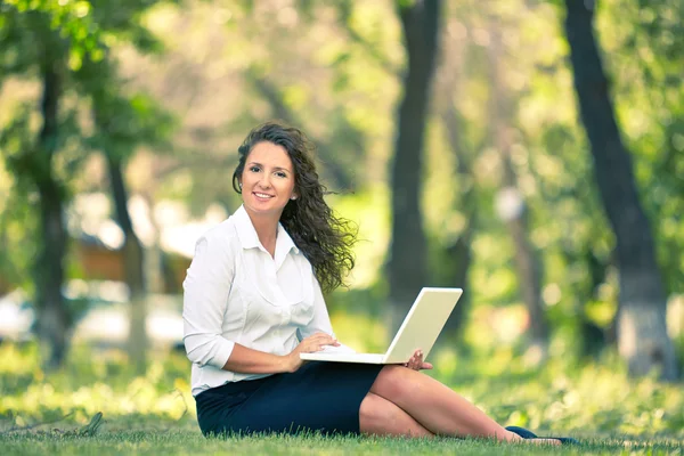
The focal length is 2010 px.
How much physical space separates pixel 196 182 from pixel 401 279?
18.9m

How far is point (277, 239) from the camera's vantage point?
10980 mm

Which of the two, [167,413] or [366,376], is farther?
[167,413]

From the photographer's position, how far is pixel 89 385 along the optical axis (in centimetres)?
2196

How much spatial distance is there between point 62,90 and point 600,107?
902 cm

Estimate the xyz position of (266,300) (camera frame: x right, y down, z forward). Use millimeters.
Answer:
(-392, 374, 10362)

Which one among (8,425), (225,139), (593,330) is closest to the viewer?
(8,425)

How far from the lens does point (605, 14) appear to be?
100 ft

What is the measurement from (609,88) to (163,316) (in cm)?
2456

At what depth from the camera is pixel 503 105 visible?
40592 millimetres

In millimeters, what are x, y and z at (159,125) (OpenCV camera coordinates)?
(-2666, -1487, 29236)

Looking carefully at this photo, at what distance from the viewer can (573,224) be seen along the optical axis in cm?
3628

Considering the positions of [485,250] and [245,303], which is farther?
[485,250]

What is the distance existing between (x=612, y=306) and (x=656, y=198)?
11.8ft

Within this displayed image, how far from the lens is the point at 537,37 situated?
125 feet

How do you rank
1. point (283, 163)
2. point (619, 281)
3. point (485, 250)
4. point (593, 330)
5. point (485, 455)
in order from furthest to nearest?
point (485, 250) → point (593, 330) → point (619, 281) → point (283, 163) → point (485, 455)

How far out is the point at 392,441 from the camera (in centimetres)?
970

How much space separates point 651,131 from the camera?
3290 cm

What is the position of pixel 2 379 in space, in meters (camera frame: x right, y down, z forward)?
(-3.85, 1.71, 22.76)

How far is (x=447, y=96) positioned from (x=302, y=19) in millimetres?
6795

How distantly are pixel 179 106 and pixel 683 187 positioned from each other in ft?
47.5

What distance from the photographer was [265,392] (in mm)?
10220

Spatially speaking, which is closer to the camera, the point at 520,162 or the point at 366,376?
the point at 366,376
